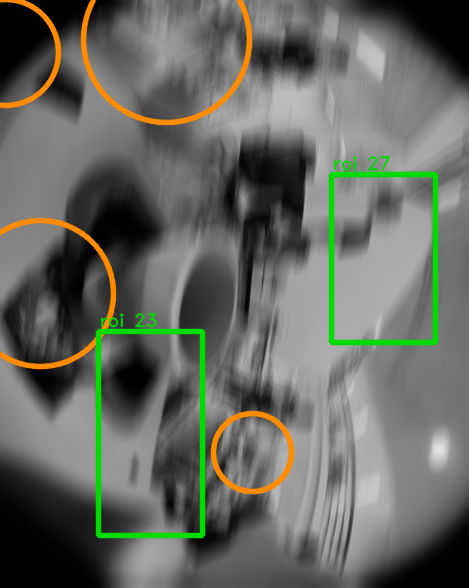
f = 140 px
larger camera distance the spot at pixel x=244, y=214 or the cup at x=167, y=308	the spot at pixel x=244, y=214
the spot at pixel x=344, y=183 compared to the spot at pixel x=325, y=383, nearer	the spot at pixel x=344, y=183
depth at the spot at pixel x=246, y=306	2.8 m
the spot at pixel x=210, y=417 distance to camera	2.1 m
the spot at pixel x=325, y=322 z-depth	2.3 m
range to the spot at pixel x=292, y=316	2.5 m
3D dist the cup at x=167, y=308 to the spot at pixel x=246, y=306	2.8 m
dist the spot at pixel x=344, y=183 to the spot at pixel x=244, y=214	0.3 m
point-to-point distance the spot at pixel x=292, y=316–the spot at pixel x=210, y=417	2.5 m
